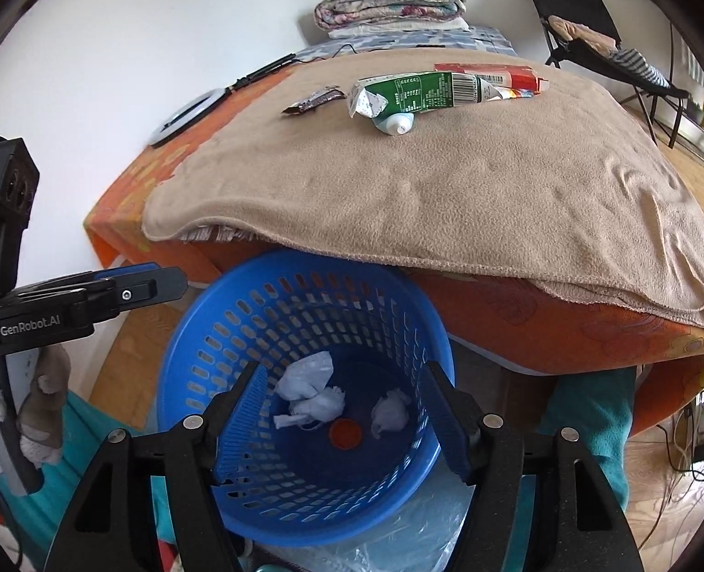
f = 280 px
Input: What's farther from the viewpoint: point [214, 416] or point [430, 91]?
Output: Farther: point [430, 91]
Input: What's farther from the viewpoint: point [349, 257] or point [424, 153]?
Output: Farther: point [424, 153]
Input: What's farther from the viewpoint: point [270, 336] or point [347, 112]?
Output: Farther: point [270, 336]
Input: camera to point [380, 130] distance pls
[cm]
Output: Maybe 22.8 centimeters.
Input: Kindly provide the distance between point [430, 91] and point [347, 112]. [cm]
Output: 10.4 centimeters or so.
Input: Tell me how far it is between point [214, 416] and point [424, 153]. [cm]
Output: Around 21.8 centimeters.
